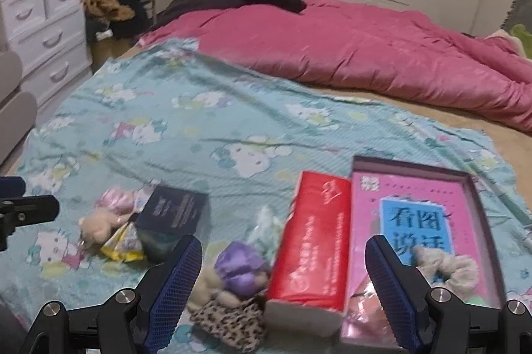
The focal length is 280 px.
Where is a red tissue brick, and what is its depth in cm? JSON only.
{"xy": [314, 245], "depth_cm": 26.8}
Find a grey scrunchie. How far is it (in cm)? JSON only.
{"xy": [450, 266], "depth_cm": 29.9}
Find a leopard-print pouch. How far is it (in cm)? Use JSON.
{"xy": [228, 322], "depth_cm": 25.0}
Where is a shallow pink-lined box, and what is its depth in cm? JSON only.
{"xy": [419, 170], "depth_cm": 44.7}
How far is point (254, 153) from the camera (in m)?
0.47
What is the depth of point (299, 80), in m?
0.66
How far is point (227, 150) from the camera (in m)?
0.47
